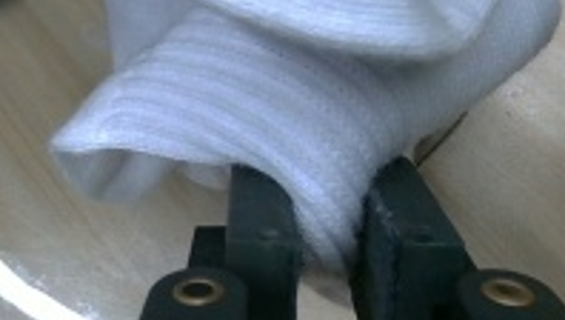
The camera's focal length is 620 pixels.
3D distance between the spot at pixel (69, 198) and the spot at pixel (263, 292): 124 mm
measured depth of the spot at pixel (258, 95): 82 mm
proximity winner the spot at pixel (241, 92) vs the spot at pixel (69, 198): The spot at pixel (241, 92)
